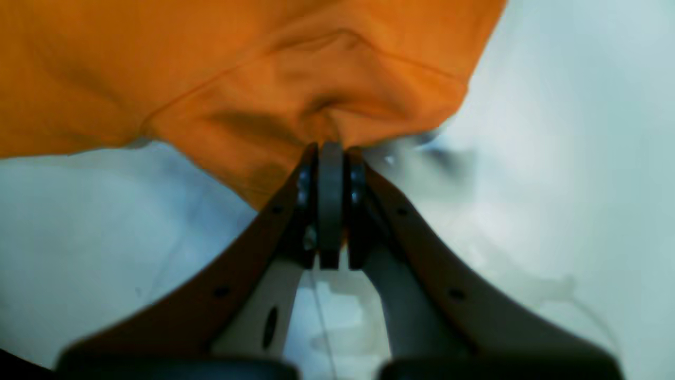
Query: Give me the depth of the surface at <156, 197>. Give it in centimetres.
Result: roughly 18.9 cm
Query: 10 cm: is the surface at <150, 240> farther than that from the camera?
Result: yes
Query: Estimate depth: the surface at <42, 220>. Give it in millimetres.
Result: roughly 221 mm
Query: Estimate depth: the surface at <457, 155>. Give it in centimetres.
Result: roughly 14.4 cm
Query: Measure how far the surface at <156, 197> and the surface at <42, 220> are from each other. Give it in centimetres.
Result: roughly 11.6 cm
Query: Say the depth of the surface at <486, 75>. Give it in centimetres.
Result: roughly 13.0 cm
